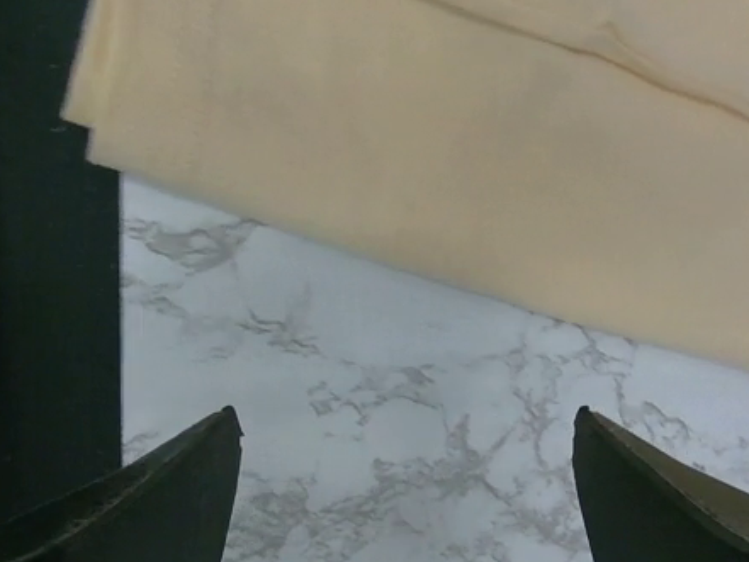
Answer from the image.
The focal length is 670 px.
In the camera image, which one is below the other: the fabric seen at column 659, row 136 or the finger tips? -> The finger tips appear below the fabric seen at column 659, row 136 in the camera image.
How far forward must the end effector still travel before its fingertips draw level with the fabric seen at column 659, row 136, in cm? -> 11.2 cm more.
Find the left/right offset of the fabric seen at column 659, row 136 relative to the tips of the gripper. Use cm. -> I'd say 8.5 cm right.
